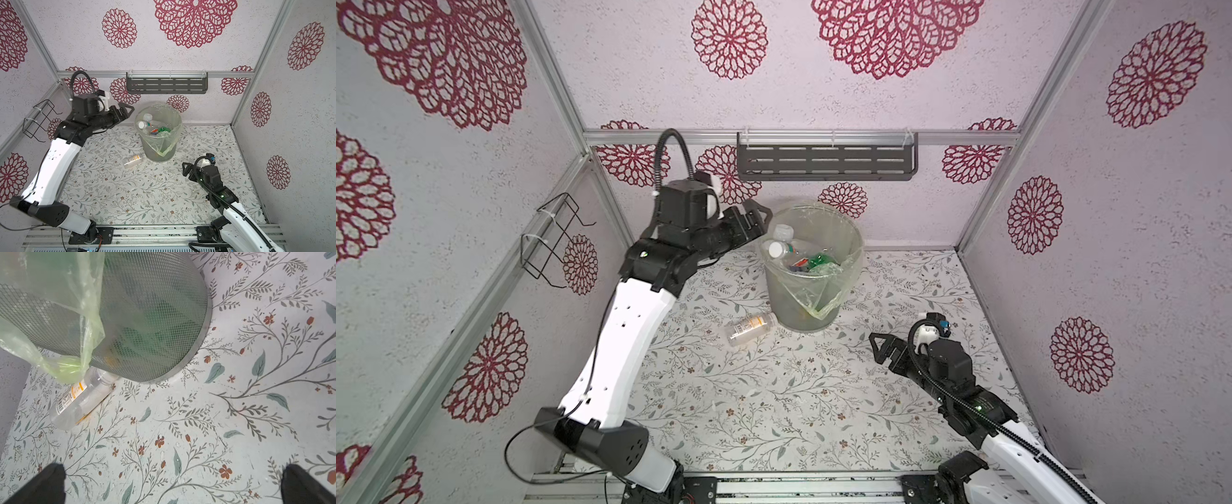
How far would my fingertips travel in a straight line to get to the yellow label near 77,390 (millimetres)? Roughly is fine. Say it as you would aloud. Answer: Three hundred fifty-three millimetres
